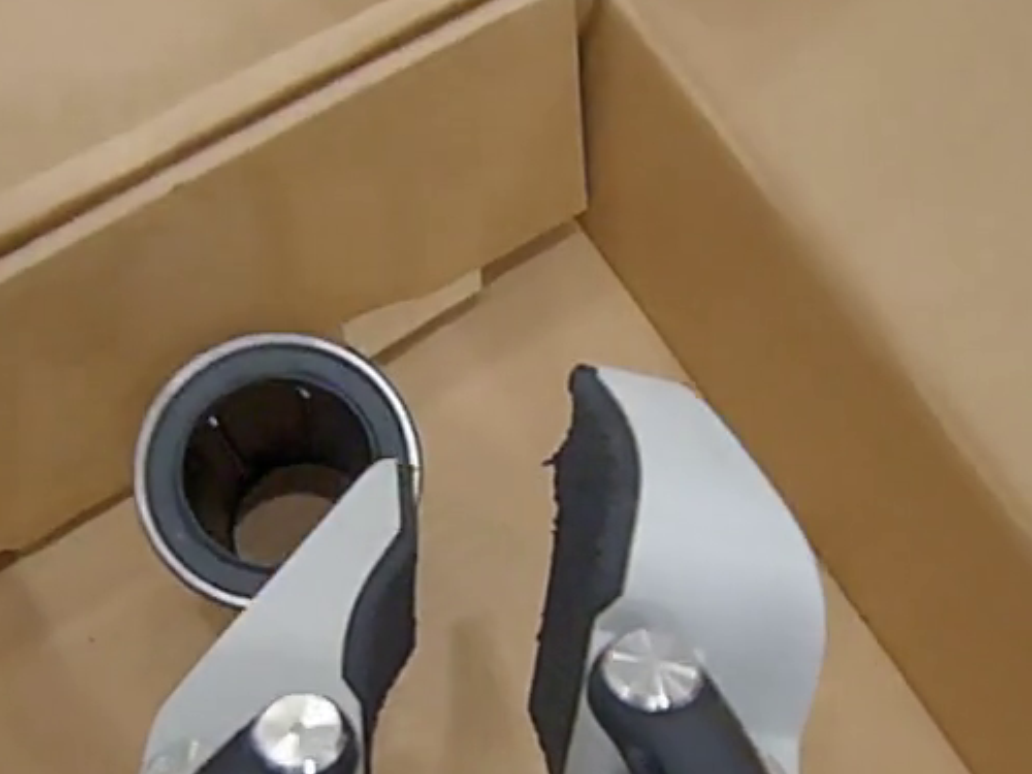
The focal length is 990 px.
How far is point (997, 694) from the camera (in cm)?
20.2
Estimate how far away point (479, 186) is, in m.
0.23
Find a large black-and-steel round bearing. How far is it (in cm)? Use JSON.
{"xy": [265, 417], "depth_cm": 18.8}
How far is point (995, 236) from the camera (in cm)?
17.2
